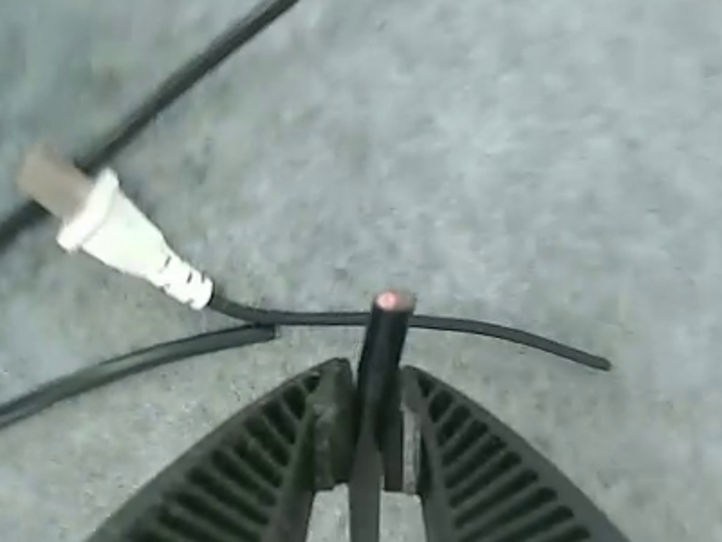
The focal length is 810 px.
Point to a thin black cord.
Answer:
(381, 344)

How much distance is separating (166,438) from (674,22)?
0.680 feet

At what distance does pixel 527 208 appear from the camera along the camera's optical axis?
25.0 cm

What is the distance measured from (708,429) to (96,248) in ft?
0.664

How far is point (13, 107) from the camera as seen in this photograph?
20.9cm

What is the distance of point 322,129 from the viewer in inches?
9.11

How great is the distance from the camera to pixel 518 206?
0.817 ft

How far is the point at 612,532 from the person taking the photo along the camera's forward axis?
9.1 centimetres

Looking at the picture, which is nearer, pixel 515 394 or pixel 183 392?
pixel 183 392

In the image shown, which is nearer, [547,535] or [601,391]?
[547,535]

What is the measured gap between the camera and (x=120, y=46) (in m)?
0.216

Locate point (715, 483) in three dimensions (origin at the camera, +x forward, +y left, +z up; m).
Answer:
(0.269, -0.120, -0.072)

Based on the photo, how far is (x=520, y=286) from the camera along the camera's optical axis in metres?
0.249

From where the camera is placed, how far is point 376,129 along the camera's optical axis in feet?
0.774

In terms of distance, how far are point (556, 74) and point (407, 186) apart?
0.207 feet

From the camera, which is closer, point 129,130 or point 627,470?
point 129,130

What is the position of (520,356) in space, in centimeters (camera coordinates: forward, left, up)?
(24.9, -4.9, -2.7)
